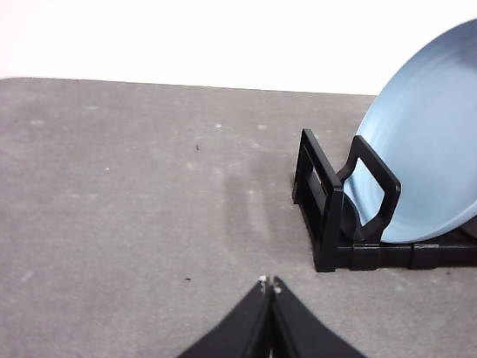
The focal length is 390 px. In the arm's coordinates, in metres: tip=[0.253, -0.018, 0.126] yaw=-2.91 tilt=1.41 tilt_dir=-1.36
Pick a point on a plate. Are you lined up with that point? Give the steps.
Plate: pixel (453, 124)
Spot straight below the gripper: below the picture
Gap right in the picture ≈ 0.160 m
Gap up in the picture ≈ 0.235 m
Picture right, in the arm's axes = (cos(yaw), sin(yaw)) = (cos(-2.91), sin(-2.91)) = (-0.973, -0.230)
Picture up, in the arm's axes = (-sin(yaw), cos(yaw)) = (0.230, -0.973)
Move = gap right × picture right + gap up × picture up = 0.160 × (-0.973, -0.230) + 0.235 × (0.230, -0.973) = (-0.102, -0.265) m
New position = tip + move = (0.253, -0.018) + (-0.102, -0.265) = (0.151, -0.283) m
Distance to move = √((-0.102)² + (-0.265)²) = 0.284 m
Lined up (within 0.02 m)? 0.284 ≥ 0.02, so no
